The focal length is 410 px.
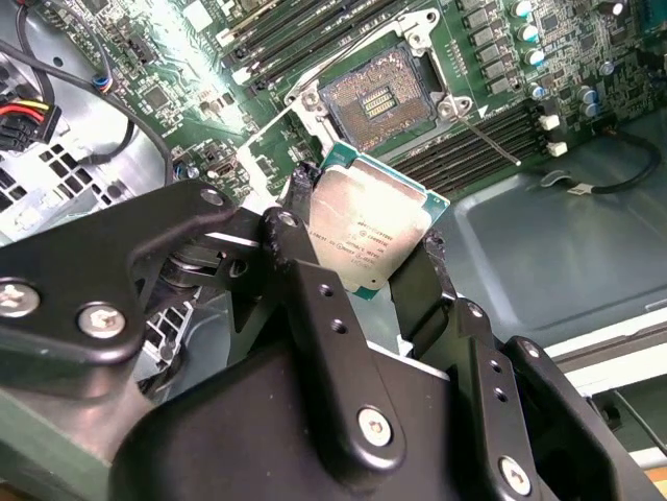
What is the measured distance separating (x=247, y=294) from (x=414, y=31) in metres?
0.196

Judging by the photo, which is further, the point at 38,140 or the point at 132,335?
the point at 38,140

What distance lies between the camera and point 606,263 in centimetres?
20.3

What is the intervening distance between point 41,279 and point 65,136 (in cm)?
28.0

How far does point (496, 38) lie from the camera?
237 mm

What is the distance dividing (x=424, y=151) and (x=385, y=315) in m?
0.113

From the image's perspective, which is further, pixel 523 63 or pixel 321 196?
pixel 523 63

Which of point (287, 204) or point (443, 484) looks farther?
point (287, 204)

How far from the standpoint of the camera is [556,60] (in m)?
0.244

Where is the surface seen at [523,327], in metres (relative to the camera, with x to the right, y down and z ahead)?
(0.093, 0.038, 0.198)

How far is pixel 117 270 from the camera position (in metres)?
0.071

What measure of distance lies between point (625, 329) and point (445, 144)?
0.155 m

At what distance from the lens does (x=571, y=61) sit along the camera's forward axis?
24.4cm

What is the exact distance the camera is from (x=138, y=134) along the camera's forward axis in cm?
28.8

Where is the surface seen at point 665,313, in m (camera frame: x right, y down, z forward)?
(0.131, 0.026, 0.160)

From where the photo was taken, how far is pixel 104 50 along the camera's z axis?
0.244 metres

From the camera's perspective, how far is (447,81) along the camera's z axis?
252 millimetres

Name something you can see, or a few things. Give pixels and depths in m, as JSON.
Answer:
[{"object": "cpu", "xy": [366, 235], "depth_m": 0.147}]
